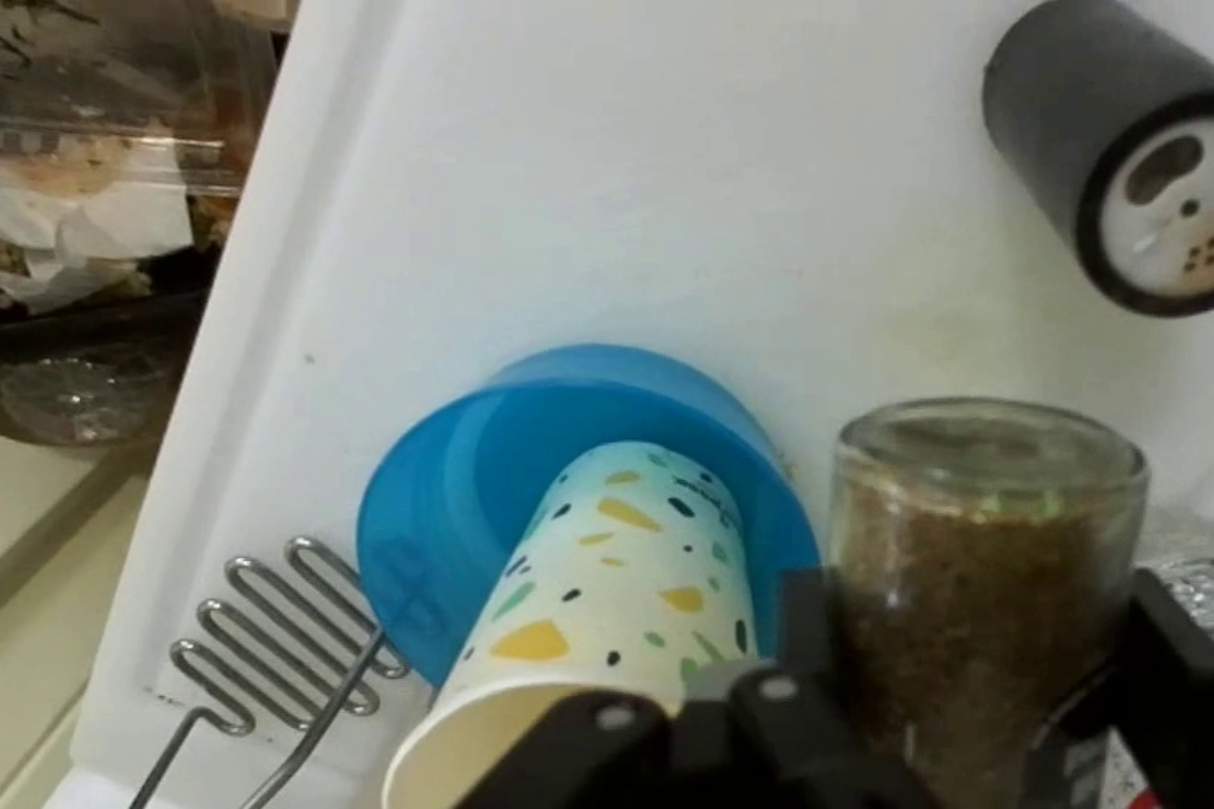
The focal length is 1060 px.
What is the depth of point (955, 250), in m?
0.27
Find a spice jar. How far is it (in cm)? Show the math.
Location: (981, 582)
Edges: (837, 593), (1104, 654)
Apparent size = sqrt((1104 - 837)**2 + (654 - 593)**2) = 274 px
Physical size ~ 3.6 cm
Distance from the camera = focal length * physical size / apparent size = 1060 * 3.6 / 274 = 13.9 cm
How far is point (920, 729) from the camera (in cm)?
14.3
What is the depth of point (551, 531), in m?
0.26
